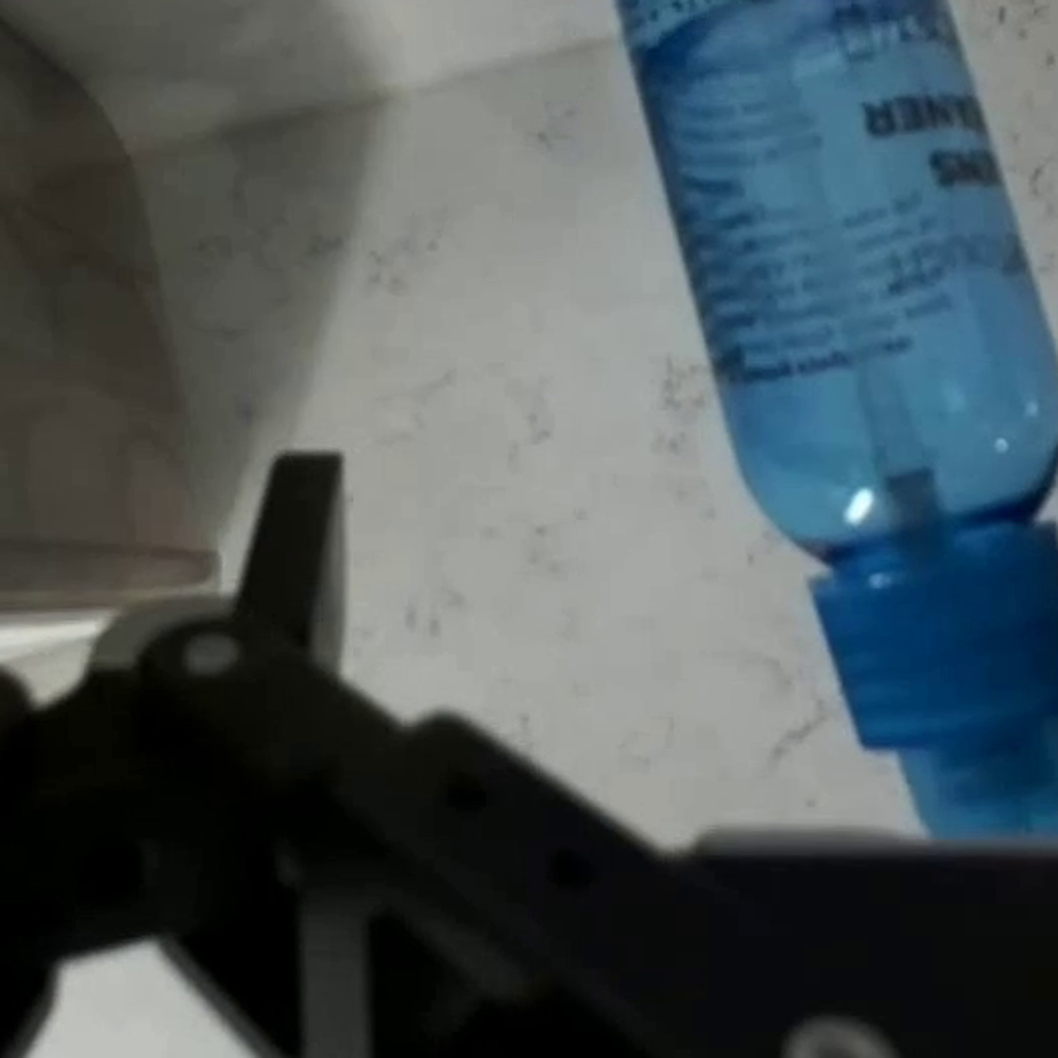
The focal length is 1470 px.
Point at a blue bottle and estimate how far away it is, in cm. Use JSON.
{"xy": [844, 201], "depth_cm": 13.6}
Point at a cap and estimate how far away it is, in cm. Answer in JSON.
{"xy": [960, 631], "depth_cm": 13.4}
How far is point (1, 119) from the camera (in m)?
0.175
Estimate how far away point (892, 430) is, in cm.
13.4
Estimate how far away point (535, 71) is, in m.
0.240
